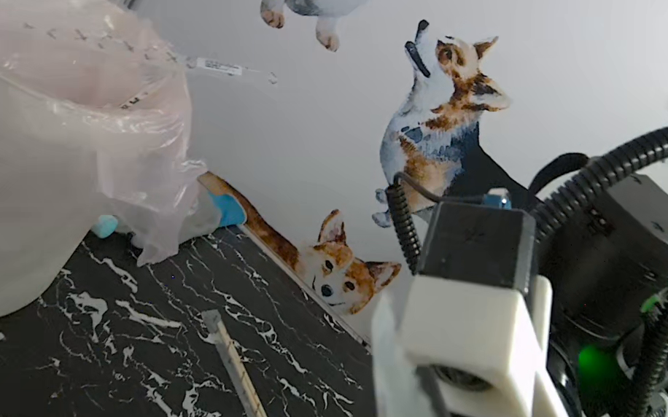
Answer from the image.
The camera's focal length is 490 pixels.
1. What depth does the camera see the surface at column 443, row 156 at?
725 millimeters
2. What depth does the camera see the sleeve at column 392, row 372 at?
99 millimeters
3. What depth does the camera see the surface at column 286, row 39 at?
768 millimeters
4. What depth does the camera see the surface at column 614, row 161 at?
161 millimeters
5. What depth does the camera see the surface at column 60, row 26 at?
458 millimeters
6. What depth does the camera see the surface at column 291, row 381 at?
653 millimeters
7. What distance is there between the surface at column 60, row 26 and the surface at column 291, row 381?
444 millimeters
